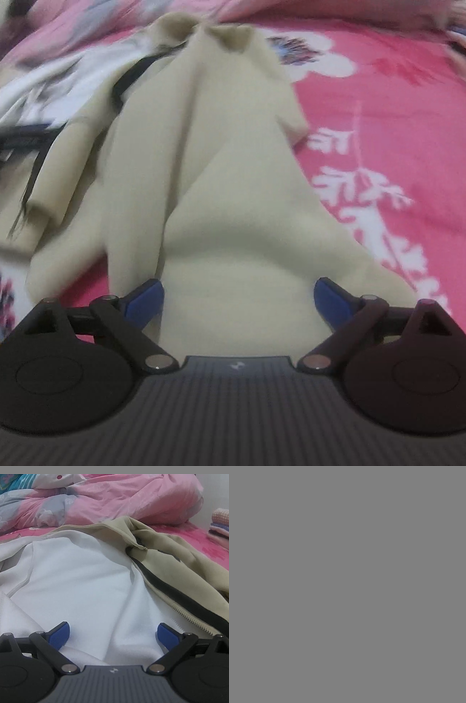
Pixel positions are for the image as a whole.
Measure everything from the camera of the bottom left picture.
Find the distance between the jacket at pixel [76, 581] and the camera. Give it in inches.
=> 8.5
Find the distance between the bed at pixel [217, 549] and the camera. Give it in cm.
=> 49.1
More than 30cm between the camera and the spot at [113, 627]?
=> No.
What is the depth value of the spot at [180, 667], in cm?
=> 5.7
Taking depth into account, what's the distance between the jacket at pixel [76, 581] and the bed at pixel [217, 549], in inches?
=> 22.7
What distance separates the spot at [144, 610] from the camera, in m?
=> 0.167
